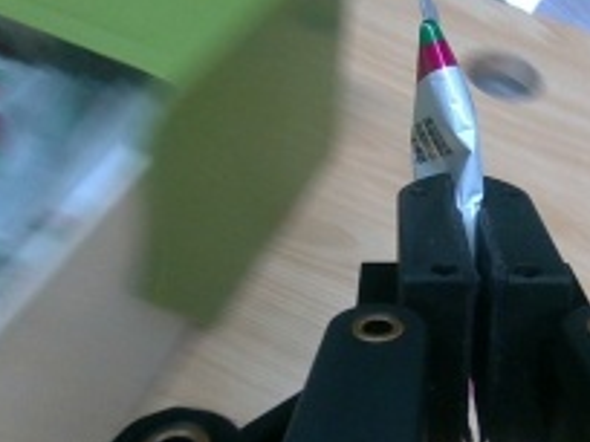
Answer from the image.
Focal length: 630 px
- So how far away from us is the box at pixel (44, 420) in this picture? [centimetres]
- 18.4 centimetres or so.
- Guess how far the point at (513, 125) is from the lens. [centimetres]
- Its depth is about 35.0 centimetres.
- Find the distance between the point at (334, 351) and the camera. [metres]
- Estimated at 0.070 metres.
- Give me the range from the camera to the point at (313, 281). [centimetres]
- The point at (313, 281) sits about 28.5 centimetres away.
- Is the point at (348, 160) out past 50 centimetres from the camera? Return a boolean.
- False
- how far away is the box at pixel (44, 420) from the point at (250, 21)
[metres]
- Around 0.126 metres, point to point.
